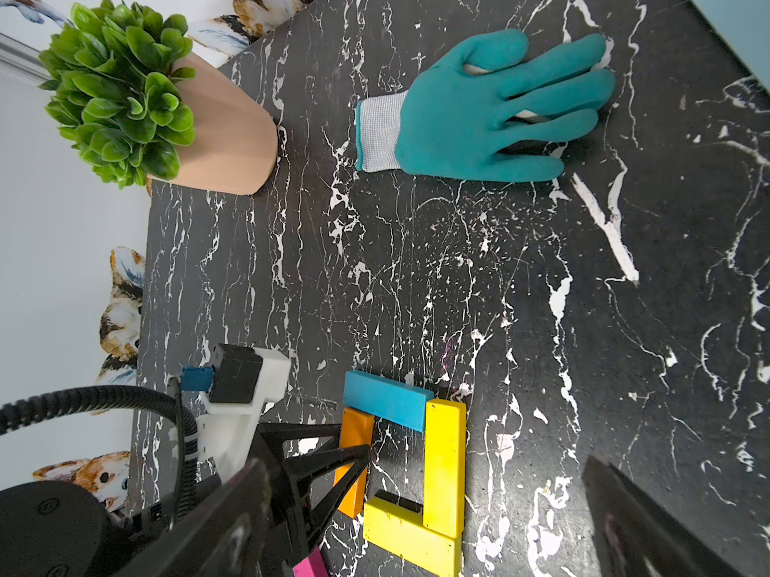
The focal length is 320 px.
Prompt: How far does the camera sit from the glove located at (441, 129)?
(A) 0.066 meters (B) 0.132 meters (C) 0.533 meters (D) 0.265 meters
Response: (D)

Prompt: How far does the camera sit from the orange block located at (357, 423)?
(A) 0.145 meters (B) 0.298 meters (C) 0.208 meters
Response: (B)

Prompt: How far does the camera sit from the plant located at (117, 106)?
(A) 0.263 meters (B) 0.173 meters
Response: (A)

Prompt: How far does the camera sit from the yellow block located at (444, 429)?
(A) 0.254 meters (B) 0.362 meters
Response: (A)

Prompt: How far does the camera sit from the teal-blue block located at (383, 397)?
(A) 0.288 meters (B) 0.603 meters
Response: (A)

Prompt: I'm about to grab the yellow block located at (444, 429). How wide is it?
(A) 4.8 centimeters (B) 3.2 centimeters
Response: (B)

